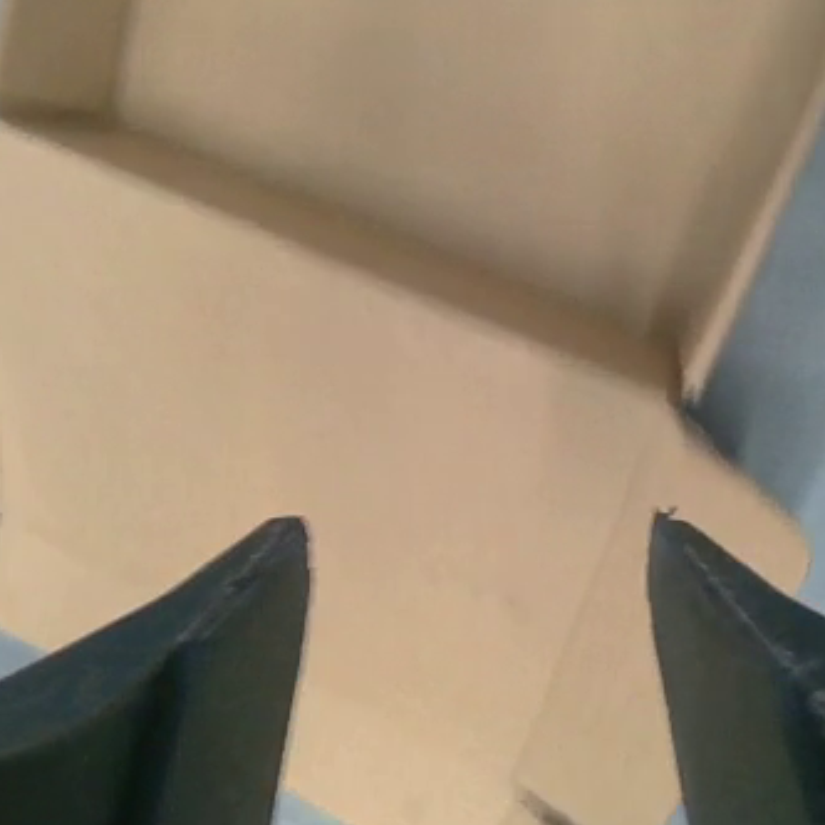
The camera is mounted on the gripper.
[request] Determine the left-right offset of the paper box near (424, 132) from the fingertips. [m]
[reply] 0.020 m to the left
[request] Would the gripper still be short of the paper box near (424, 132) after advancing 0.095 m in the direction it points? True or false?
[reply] true
